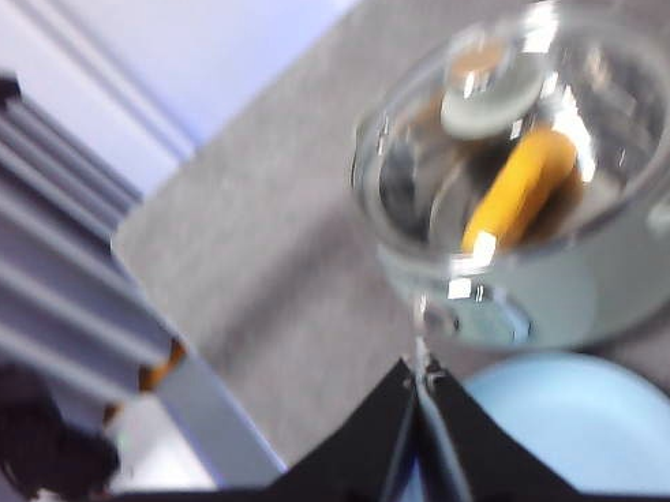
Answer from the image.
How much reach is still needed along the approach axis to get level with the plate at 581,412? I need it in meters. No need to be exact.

0.24 m

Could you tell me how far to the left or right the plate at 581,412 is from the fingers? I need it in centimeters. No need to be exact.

11 cm right

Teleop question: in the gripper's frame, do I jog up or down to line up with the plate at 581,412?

down

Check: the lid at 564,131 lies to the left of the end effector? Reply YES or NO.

NO

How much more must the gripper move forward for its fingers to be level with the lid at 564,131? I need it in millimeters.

392 mm

